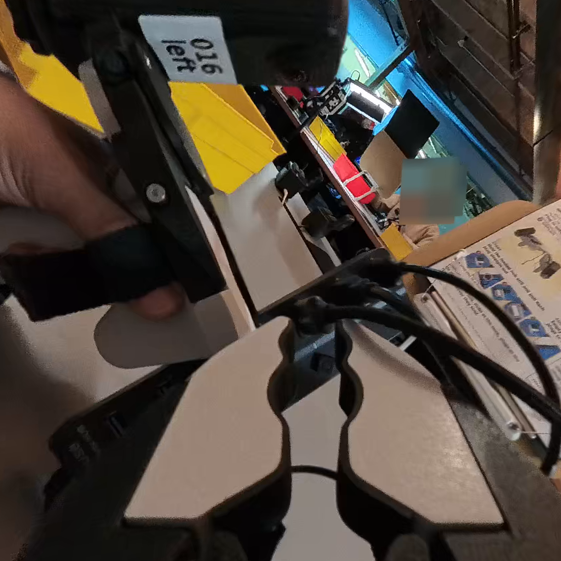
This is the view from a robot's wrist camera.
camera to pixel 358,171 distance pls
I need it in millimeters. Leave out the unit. 2388
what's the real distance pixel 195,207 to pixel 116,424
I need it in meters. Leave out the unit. 0.093
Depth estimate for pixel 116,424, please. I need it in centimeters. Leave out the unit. 15.1
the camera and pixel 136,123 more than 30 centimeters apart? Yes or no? no
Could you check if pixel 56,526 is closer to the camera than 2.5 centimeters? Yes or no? no
